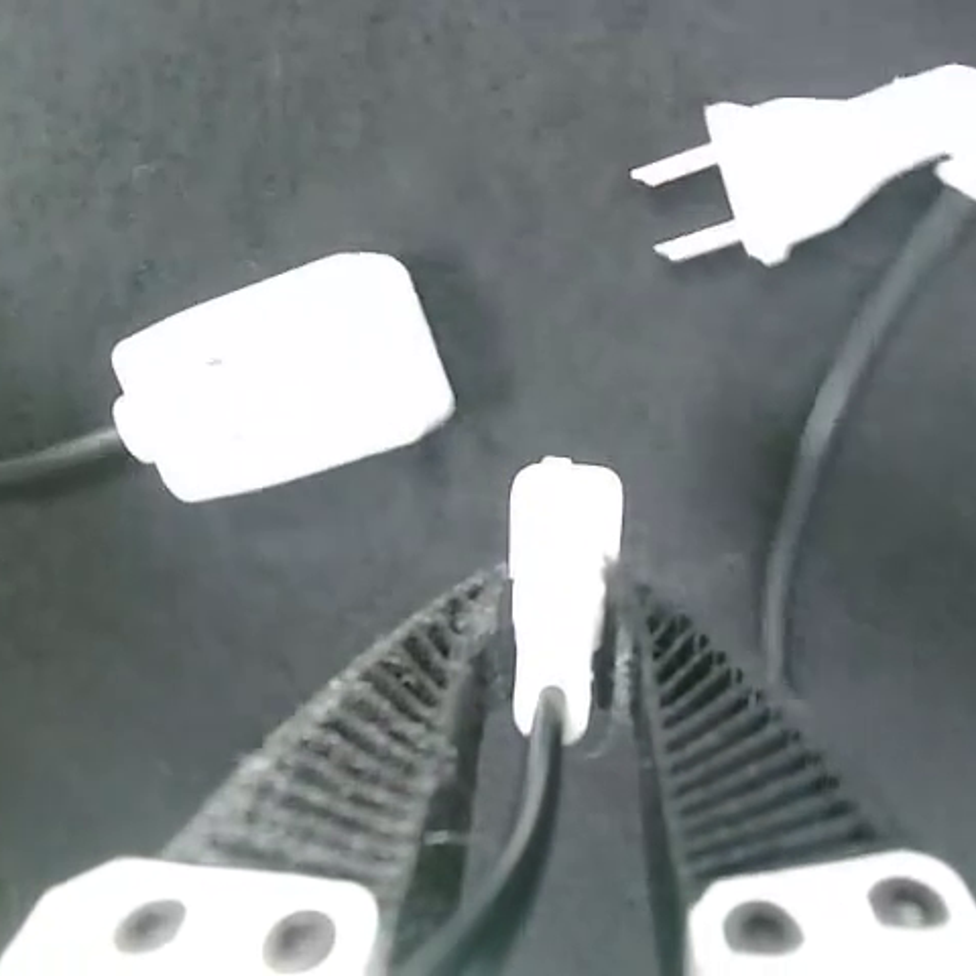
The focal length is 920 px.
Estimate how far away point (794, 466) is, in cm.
17.0
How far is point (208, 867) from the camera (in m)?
0.078
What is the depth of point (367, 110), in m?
0.160
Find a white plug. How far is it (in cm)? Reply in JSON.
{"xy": [301, 375], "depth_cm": 15.0}
